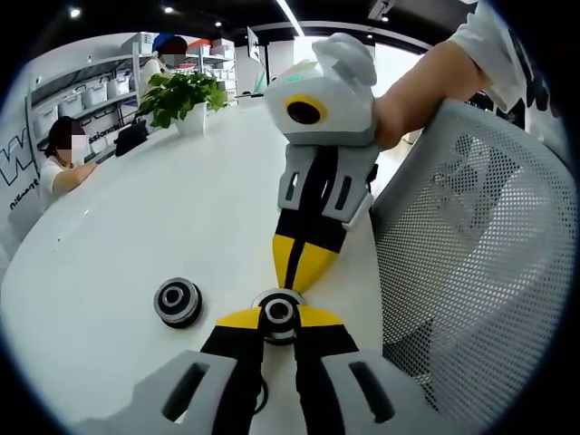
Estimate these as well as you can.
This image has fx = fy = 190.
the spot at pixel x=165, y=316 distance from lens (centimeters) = 11.3
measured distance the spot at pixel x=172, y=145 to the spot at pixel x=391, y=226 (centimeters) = 70.4
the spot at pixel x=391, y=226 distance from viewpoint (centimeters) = 21.6
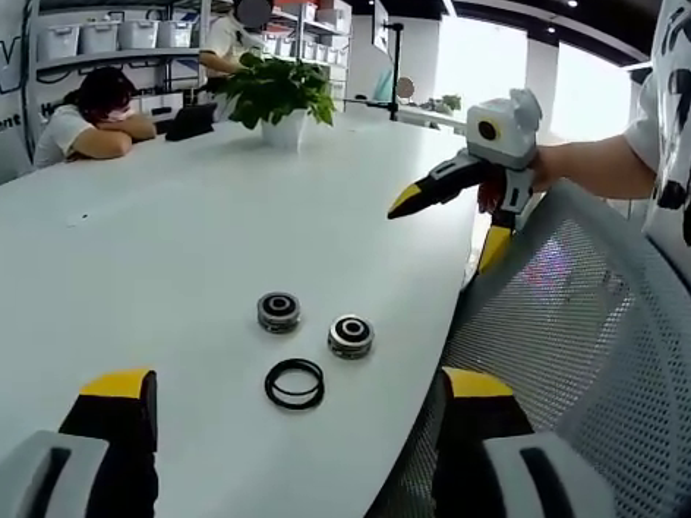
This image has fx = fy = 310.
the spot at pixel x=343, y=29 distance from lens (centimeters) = 362.9
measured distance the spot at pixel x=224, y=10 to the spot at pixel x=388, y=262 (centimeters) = 314.7
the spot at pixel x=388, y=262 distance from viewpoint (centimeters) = 41.2
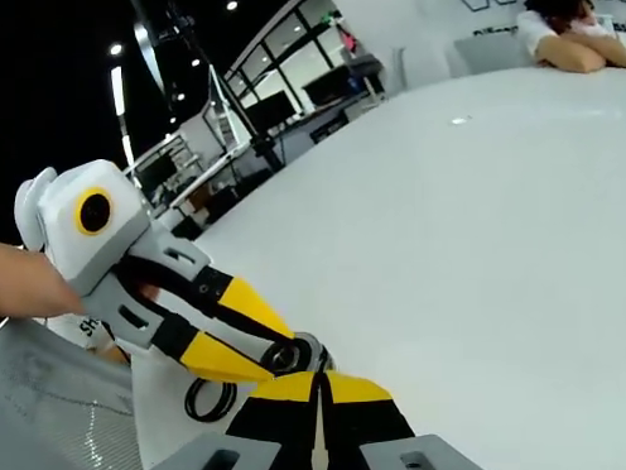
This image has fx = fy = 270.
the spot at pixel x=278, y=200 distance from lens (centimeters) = 45.6
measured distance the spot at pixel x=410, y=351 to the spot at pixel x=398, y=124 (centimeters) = 50.1
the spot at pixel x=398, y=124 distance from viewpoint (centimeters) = 50.7
